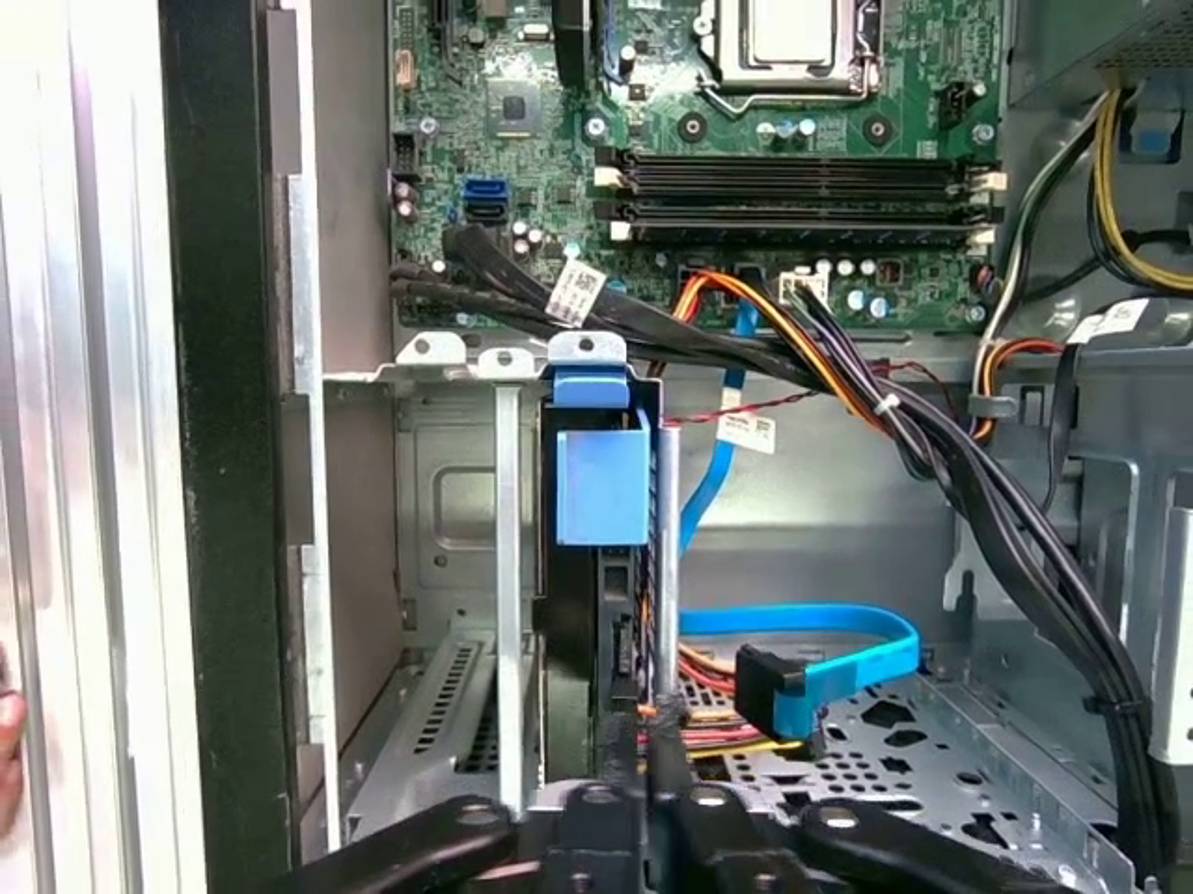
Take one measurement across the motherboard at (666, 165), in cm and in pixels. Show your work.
Actual size ≈ 23.7 cm
Edges: (392, 165), (998, 165)
Size in pixels = 998 - 392 = 606 px
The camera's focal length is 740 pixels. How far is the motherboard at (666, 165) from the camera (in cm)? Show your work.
Distance = focal length × actual size / size in pixels = 740 × 23.7 / 606 = 28.9 cm
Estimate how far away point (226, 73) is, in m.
0.139
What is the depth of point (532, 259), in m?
0.295
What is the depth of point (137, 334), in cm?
31.7
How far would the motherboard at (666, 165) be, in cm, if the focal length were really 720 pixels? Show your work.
Distance = focal length × actual size / size in pixels = 720 × 23.7 / 606 = 28.2 cm
